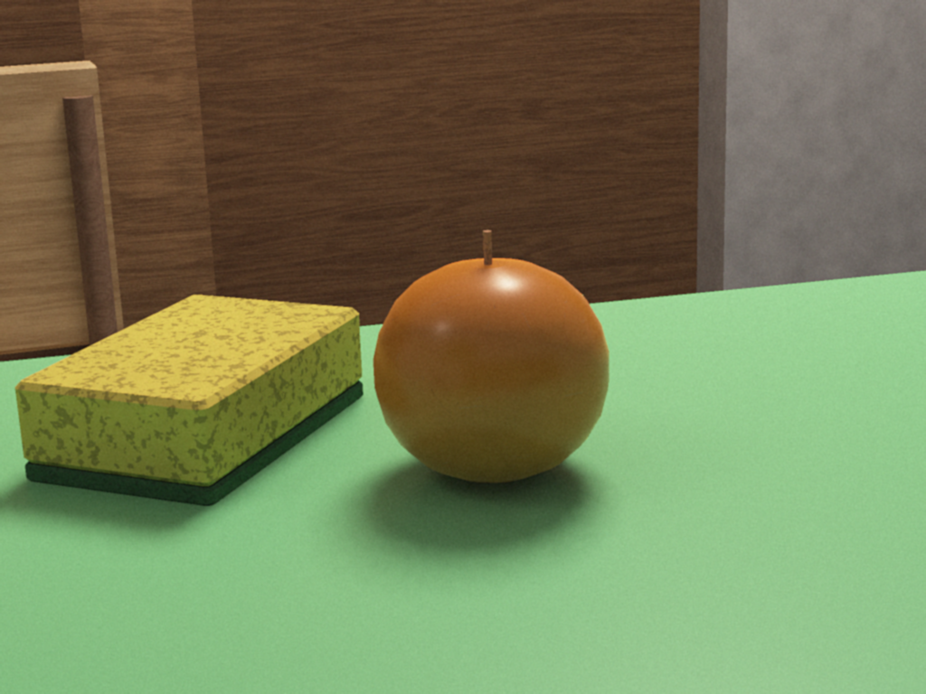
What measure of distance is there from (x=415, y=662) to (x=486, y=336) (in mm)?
107

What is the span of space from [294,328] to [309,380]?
0.02 metres

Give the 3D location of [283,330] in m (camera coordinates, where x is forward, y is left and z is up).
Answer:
(0.532, 0.060, 0.006)

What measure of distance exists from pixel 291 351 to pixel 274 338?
13mm

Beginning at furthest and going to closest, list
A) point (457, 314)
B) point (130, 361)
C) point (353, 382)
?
1. point (353, 382)
2. point (130, 361)
3. point (457, 314)

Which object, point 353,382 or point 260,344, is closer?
point 260,344

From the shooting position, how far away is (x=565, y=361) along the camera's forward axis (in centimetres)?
45.4

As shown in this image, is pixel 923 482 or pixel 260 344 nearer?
pixel 923 482

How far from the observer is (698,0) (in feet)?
9.15

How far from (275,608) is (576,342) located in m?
0.12

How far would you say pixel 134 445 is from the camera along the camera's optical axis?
0.48 meters

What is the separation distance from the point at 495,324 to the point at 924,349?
0.719 feet

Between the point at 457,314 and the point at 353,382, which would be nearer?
the point at 457,314

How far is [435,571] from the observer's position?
1.397 ft

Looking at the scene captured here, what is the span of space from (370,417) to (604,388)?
104mm

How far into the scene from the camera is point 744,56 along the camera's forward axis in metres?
2.70

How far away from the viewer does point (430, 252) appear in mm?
2772

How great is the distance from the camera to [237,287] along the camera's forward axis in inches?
105.75

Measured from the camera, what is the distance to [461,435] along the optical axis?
0.45m

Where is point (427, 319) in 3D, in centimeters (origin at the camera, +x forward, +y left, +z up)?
(45.7, 1.0, 0.8)

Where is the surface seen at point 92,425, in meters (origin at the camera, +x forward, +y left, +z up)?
(0.480, 0.113, -0.024)

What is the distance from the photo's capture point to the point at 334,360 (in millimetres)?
539

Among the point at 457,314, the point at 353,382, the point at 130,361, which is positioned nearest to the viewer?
the point at 457,314
